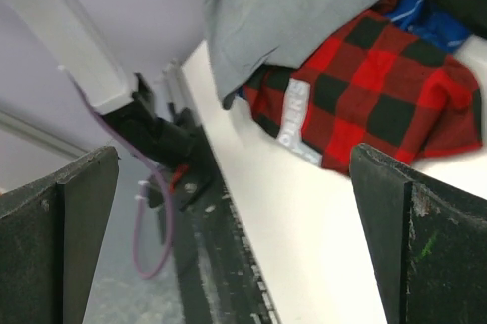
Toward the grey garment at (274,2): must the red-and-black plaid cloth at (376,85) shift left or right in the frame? left
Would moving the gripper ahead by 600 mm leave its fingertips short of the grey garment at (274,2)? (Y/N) N
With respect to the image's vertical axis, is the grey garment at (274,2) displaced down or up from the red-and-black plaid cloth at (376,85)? up
